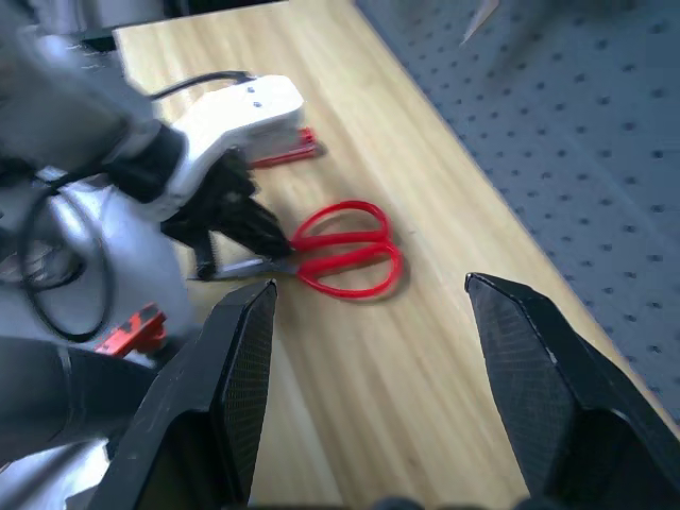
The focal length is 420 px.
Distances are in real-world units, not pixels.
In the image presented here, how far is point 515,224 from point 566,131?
98 mm

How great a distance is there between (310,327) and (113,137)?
18.0 cm

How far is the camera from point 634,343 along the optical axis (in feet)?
0.996

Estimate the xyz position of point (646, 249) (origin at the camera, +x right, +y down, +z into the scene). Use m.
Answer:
(0.205, -0.004, 0.271)

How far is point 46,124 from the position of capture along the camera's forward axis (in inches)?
7.85

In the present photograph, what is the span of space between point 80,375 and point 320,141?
0.318 meters

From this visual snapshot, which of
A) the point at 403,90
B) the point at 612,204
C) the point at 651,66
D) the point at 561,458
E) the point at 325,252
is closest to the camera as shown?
the point at 561,458

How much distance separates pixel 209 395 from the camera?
0.063 metres

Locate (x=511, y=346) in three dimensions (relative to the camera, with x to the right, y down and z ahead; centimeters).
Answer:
(3.5, 1.8, 8.2)

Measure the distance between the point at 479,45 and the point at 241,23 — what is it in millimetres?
303

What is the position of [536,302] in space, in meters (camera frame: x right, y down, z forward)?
(0.039, 0.009, 0.081)

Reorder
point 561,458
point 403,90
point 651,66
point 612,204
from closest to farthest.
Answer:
point 561,458 → point 651,66 → point 612,204 → point 403,90

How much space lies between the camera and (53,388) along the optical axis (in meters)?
0.358

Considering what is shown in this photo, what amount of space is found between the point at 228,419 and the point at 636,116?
0.290 metres

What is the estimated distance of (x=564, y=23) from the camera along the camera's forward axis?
0.270m

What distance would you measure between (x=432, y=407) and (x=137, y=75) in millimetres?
440

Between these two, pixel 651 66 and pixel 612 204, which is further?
pixel 612 204

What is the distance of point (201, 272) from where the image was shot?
28.6 centimetres

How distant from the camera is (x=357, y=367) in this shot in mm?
302

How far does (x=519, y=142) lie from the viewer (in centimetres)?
34.3

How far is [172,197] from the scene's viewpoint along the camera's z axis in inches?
9.61

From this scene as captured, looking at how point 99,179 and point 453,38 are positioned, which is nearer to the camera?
point 99,179

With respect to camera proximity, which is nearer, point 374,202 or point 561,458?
point 561,458
